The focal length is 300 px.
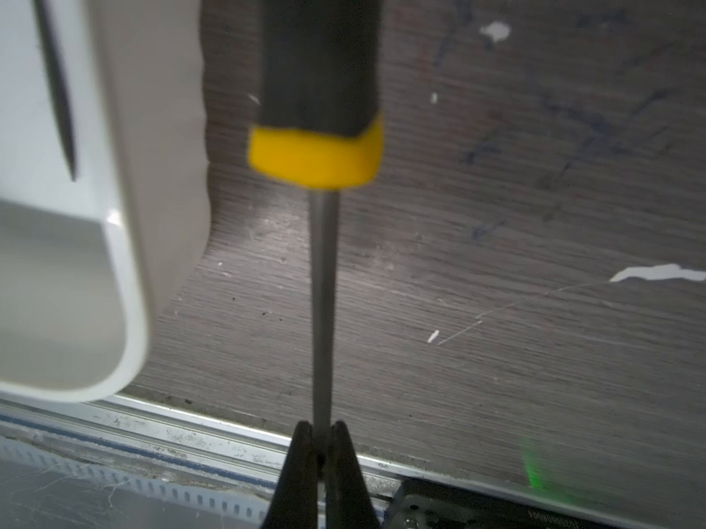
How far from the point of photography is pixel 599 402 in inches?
6.42

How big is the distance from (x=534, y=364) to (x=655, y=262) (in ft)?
0.202

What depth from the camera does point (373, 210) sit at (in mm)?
124

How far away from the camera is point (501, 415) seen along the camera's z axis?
6.83 inches

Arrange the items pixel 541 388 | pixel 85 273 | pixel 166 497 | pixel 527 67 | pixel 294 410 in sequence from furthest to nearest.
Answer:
pixel 166 497
pixel 294 410
pixel 541 388
pixel 85 273
pixel 527 67

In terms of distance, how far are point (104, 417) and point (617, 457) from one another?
33.5cm

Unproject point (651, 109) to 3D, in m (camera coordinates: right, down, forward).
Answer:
(0.094, -0.046, 0.104)

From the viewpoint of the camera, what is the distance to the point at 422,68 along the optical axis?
0.101 metres

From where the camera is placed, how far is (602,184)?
11.5 centimetres

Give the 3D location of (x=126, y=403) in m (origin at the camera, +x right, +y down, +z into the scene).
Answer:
(-0.162, 0.093, 0.196)

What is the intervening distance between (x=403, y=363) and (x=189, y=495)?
230 millimetres

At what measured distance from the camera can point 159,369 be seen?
0.585 feet

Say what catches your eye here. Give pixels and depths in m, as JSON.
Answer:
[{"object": "table", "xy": [515, 229], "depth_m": 0.125}, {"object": "storage box", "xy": [127, 274], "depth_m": 0.064}]

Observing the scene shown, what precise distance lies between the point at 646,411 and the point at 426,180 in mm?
161

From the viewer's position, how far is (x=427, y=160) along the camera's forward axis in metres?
0.114

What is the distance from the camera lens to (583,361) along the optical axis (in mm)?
152

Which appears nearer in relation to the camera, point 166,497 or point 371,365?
point 371,365

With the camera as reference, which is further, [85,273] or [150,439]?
[150,439]
